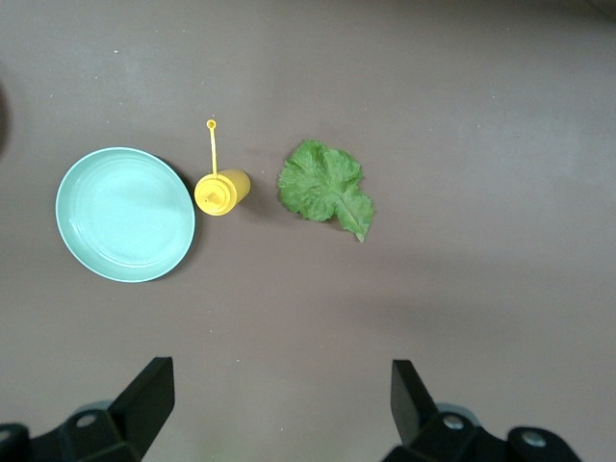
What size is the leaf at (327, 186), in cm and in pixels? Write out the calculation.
Physical span ≈ 13.9 cm
Edges: (283, 168), (371, 204)
Apparent span = √((371 - 283)² + (204 - 168)²) = 95 px
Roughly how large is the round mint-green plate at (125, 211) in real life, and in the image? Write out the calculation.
Physical span ≈ 19.9 cm
Edges: (56, 214), (193, 214)
Apparent span = 193 - 56 = 137 px
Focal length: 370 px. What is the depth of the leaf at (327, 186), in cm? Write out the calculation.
Distance = focal length · physical span / apparent span = 370 · 13.9 / 95 = 54.1 cm
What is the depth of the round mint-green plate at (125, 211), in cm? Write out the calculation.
Distance = focal length · physical span / apparent span = 370 · 19.9 / 137 = 53.7 cm
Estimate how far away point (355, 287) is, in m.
0.588
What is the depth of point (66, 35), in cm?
50.9
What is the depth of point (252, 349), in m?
0.608
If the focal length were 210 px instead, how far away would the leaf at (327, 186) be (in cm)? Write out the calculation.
Distance = focal length · physical span / apparent span = 210 · 13.9 / 95 = 30.7 cm
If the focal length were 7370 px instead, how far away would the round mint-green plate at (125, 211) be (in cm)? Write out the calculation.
Distance = focal length · physical span / apparent span = 7370 · 19.9 / 137 = 1070.5 cm
